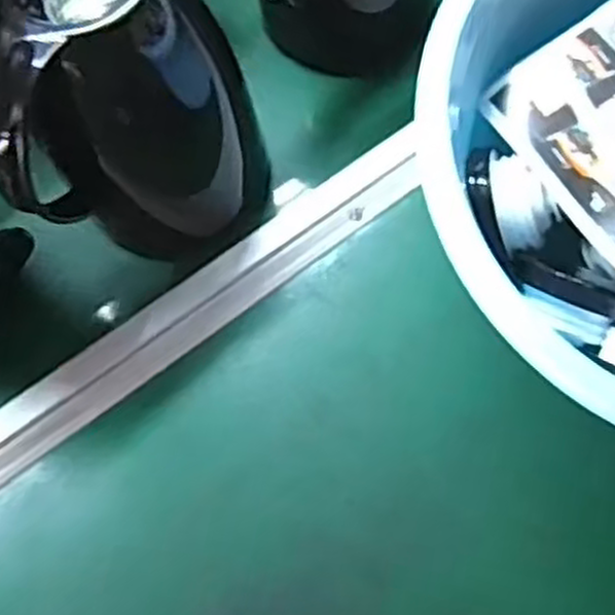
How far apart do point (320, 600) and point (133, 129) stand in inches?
11.69

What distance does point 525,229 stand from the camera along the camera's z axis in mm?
484

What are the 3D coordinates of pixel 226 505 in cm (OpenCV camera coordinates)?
(-4.6, 12.0, 51.1)

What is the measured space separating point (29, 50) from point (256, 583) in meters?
0.313

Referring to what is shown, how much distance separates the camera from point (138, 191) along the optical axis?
0.518 meters

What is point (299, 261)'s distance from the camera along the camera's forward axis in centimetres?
55.7

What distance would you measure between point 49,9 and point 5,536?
29.9 cm

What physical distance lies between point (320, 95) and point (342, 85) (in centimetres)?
1.8

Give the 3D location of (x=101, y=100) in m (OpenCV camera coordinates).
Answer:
(-0.112, -0.116, 0.477)

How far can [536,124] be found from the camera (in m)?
0.494

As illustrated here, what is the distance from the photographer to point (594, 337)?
18.73 inches

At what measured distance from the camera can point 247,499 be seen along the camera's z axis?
51.1 cm

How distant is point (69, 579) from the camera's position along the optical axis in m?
0.503

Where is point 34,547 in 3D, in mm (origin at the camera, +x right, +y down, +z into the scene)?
(-157, 141, 509)

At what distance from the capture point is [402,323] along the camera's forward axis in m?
0.520

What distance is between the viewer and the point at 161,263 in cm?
55.9
